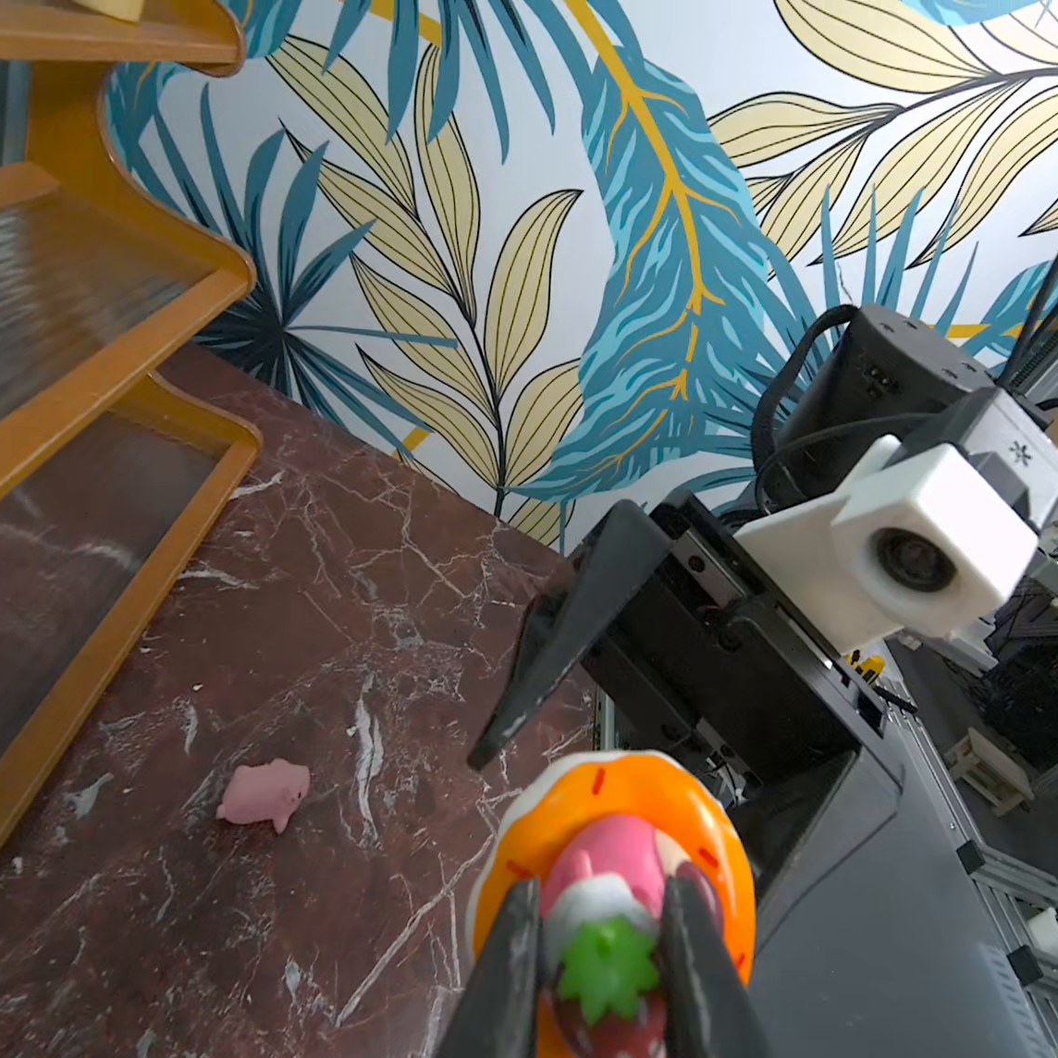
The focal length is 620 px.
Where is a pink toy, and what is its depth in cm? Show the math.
Location: (264, 792)
Edge pixels: (230, 782), (298, 805)
Span in pixels = √((298 − 230)² + (805 − 782)²) = 72 px
True span ≈ 3.9 cm
Depth = focal length × true span / span in pixels = 620 × 3.9 / 72 = 33.6 cm
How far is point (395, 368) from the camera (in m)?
0.721
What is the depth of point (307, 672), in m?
0.461
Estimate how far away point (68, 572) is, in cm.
41.3
